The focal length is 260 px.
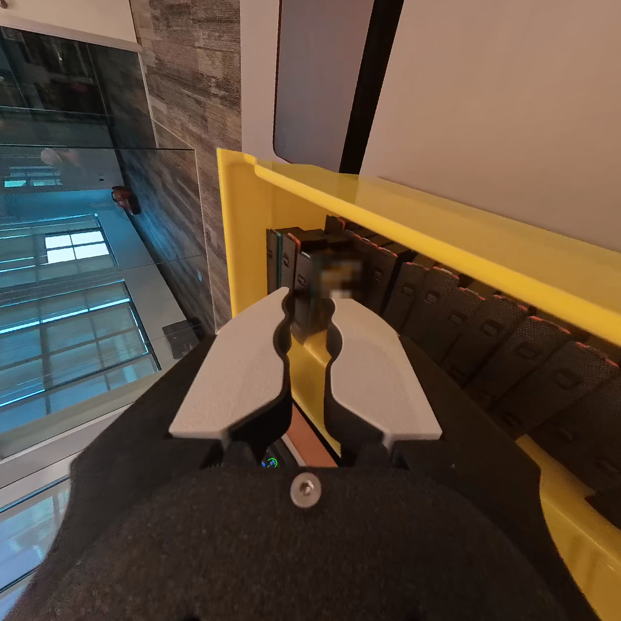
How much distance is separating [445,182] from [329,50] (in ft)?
0.398

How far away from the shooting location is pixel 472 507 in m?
0.047

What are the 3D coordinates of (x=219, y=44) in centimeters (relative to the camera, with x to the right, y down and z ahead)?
(-51.1, -150.0, 146.7)

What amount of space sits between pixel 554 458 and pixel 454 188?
13.2 cm

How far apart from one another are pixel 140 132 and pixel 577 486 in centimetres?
471.0

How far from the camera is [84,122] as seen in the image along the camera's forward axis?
3.968m

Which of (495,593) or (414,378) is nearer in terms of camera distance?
(495,593)

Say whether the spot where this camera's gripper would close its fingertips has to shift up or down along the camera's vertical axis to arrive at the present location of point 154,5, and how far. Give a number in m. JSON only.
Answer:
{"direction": "up", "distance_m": 2.326}

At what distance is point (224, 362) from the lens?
3.23 inches

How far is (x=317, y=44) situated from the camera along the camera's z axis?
17.7 cm

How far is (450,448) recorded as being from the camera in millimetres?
60

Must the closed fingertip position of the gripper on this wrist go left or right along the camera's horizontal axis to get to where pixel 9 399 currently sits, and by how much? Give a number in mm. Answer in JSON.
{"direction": "left", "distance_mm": 3976}

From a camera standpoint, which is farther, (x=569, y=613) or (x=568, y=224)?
(x=568, y=224)

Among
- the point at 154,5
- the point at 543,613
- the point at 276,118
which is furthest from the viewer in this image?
the point at 154,5

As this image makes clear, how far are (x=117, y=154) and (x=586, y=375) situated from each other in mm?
6565

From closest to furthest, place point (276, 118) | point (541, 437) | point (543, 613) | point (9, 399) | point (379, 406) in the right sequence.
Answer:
point (543, 613), point (379, 406), point (541, 437), point (276, 118), point (9, 399)

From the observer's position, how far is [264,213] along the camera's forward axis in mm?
146

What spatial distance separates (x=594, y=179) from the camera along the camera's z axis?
10.2cm

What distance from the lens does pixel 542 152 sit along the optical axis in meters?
0.111

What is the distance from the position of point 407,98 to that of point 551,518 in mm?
208

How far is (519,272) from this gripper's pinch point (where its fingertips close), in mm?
105

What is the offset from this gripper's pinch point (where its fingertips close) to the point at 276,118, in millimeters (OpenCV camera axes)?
(-30, -163, 90)

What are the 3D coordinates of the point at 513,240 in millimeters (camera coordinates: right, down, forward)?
(58, -20, 74)

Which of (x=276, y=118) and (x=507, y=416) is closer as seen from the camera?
(x=507, y=416)

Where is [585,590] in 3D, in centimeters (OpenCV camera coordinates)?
(9.2, 9.4, 8.8)

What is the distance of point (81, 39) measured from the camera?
2.309 meters

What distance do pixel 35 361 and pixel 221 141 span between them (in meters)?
4.462
